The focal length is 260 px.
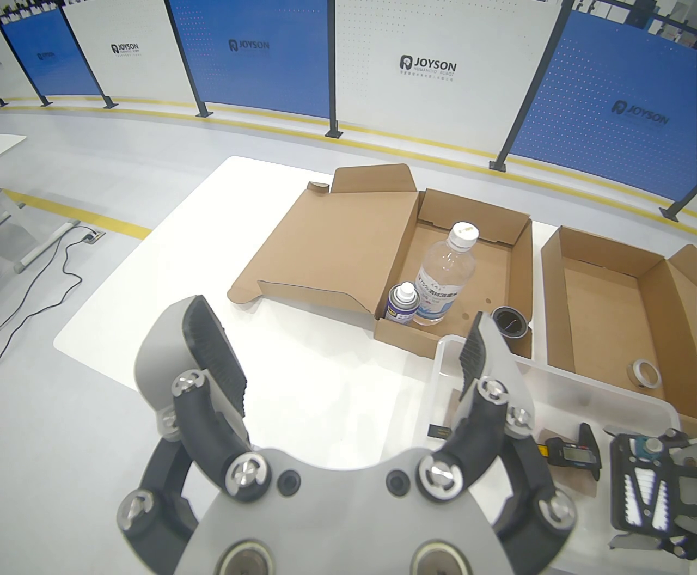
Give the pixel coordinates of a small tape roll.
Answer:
(646, 373)

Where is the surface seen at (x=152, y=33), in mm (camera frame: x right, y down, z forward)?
(-1771, -2452, 2155)

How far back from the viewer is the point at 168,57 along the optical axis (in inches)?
91.07

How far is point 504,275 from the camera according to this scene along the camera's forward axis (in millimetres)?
488

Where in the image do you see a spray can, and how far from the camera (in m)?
(402,306), 0.343 m

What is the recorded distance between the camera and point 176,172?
2.050 m

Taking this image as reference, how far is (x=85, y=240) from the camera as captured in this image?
1639 millimetres

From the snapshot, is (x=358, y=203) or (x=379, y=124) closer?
(x=358, y=203)

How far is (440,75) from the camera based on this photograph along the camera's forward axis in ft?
5.944

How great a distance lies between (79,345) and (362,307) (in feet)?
1.583

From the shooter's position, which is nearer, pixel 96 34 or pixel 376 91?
pixel 376 91

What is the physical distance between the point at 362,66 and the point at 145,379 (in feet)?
8.519

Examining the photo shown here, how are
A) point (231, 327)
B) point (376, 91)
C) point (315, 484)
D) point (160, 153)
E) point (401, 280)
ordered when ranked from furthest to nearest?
point (160, 153), point (376, 91), point (401, 280), point (231, 327), point (315, 484)

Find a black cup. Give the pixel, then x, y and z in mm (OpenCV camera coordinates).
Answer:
(510,321), at (238, 33, 365)

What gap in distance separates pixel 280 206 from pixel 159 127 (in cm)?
297.6

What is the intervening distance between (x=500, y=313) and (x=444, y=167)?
210.8 centimetres

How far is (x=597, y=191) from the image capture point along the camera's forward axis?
191.5cm

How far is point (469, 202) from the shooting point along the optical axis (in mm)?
502

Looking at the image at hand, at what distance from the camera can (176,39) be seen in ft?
7.072

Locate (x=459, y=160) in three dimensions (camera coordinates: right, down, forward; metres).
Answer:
(0.964, -1.143, 2.122)

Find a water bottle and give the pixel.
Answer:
(447,277)
